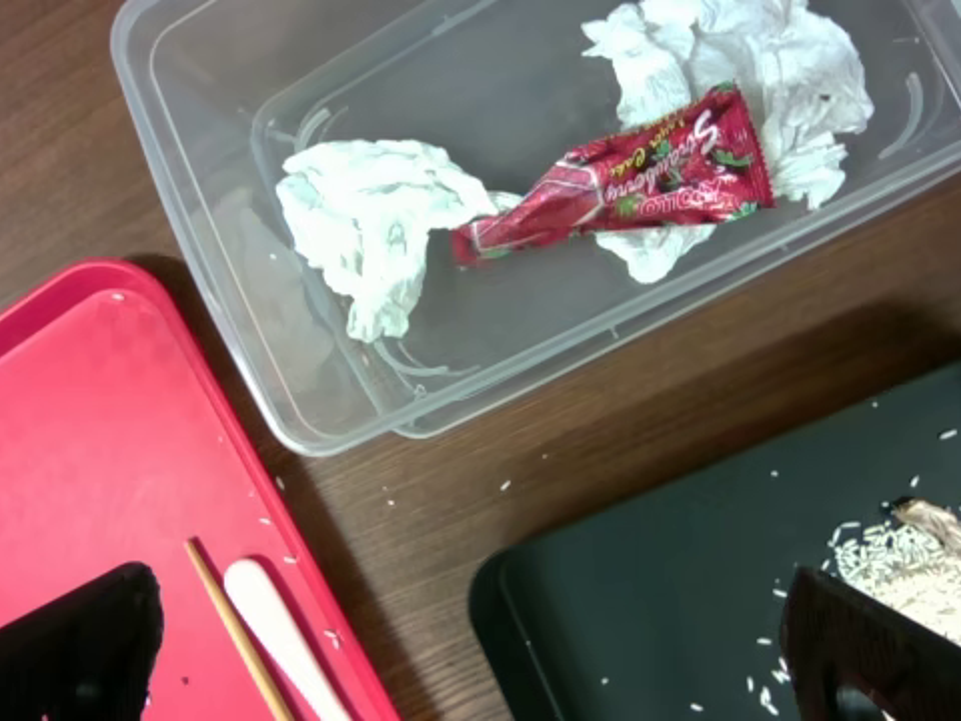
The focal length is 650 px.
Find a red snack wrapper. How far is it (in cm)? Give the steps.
Position in the image: (669, 173)
Opposite edges: (454, 250), (756, 142)
Size in the image = sqrt((756 - 454)^2 + (250 - 142)^2) = 321 px
Physical size ≈ 13.3 cm
Depth = focal length * physical size / size in the image = 650 * 13.3 / 321 = 26.9 cm
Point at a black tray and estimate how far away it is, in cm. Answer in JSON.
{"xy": [625, 607], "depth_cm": 29.9}
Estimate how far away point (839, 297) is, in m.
0.291
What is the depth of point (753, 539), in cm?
29.1
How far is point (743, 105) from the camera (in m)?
0.265
